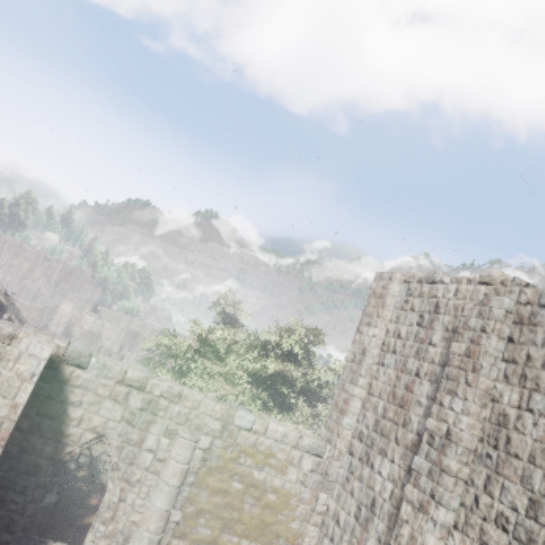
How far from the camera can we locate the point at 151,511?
46.0ft

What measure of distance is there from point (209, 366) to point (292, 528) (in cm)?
801

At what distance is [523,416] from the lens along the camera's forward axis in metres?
11.0

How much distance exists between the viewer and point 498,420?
37.7 ft

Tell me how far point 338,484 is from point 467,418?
5829 millimetres

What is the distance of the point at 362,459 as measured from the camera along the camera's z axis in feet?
50.6

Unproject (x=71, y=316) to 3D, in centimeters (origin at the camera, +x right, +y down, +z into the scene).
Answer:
(-2407, 514, 6107)

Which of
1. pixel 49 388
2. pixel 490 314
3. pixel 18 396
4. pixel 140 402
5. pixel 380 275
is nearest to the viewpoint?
pixel 18 396

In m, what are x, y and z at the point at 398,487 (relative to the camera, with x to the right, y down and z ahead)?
(3.28, 5.56, 13.56)

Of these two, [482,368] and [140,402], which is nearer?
[482,368]

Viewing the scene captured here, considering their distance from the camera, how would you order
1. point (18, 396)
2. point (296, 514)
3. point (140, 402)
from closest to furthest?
1. point (18, 396)
2. point (140, 402)
3. point (296, 514)

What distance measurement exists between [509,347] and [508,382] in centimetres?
82

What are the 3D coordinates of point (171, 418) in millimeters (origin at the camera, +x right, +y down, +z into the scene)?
(-2842, 4109, 14680)

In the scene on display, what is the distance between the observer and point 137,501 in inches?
556

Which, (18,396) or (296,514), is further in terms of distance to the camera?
(296,514)

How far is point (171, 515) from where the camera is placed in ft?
47.3

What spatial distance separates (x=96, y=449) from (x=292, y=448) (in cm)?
2282

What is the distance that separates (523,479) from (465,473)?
146 cm

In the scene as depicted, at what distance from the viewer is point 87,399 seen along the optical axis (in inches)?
548

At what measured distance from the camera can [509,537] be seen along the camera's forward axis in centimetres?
1025

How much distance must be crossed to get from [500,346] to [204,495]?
30.1 ft

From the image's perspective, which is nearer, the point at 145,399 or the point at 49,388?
the point at 49,388

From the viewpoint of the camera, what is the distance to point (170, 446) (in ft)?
47.4
